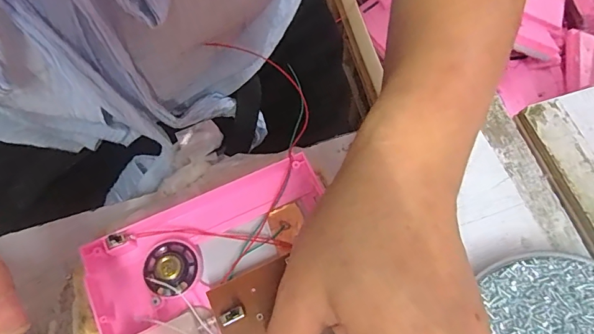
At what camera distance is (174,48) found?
253 millimetres

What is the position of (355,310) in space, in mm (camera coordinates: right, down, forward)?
(20, 50, 146)

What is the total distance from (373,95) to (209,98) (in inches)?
13.83

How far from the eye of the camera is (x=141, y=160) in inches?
14.01

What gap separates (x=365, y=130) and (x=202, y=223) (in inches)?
4.31

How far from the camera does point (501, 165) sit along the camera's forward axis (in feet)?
0.965

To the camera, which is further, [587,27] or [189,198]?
[587,27]

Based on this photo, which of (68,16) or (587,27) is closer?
(68,16)

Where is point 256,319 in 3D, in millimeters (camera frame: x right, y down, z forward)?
(-20, 78, 216)

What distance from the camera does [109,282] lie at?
0.745 feet

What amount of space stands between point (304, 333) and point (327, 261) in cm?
3.1

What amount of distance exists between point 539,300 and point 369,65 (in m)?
0.461

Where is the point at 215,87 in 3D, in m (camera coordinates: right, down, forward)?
(-0.067, -0.065, 0.347)

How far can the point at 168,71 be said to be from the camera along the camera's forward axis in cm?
26.7

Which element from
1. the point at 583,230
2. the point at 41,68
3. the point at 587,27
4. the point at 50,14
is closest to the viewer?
the point at 50,14

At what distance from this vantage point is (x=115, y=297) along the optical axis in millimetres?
225

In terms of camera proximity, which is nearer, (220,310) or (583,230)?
(220,310)

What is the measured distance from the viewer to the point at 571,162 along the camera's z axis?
28.1cm

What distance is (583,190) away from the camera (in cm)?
27.3

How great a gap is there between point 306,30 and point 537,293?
347mm

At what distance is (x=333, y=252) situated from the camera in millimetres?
156

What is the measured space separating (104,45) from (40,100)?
0.072 meters

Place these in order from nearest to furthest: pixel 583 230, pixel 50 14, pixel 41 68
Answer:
1. pixel 50 14
2. pixel 41 68
3. pixel 583 230
